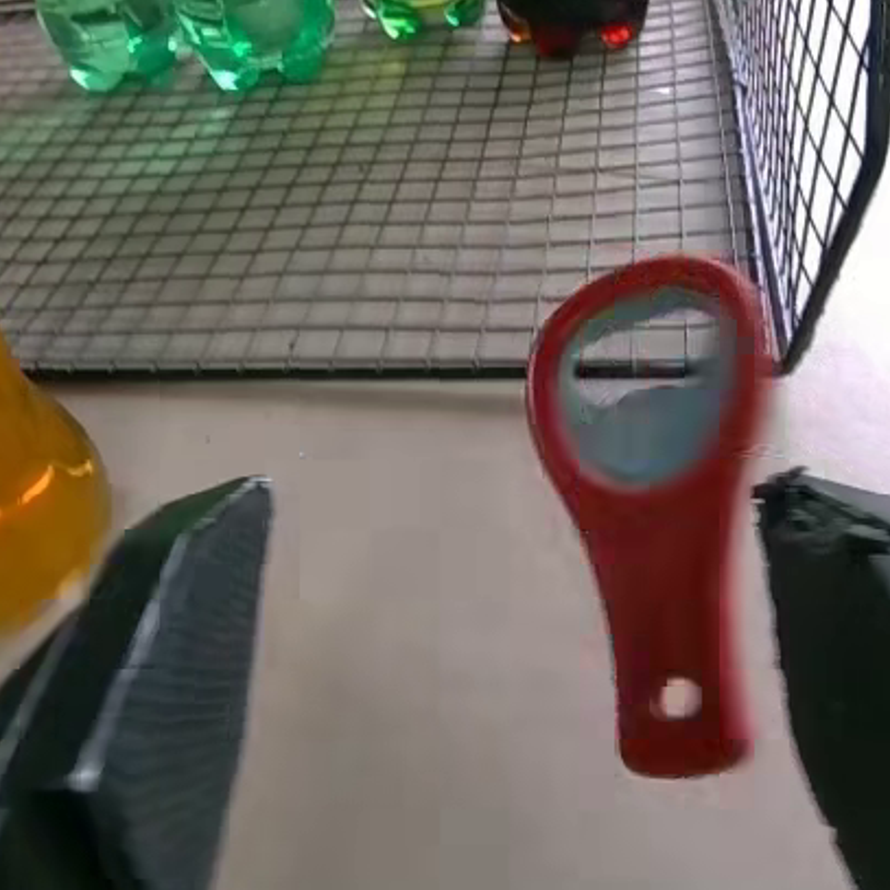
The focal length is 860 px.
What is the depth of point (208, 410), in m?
0.223
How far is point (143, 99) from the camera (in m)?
0.346
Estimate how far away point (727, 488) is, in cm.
9.2
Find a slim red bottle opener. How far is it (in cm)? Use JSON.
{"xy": [657, 484], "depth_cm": 9.4}
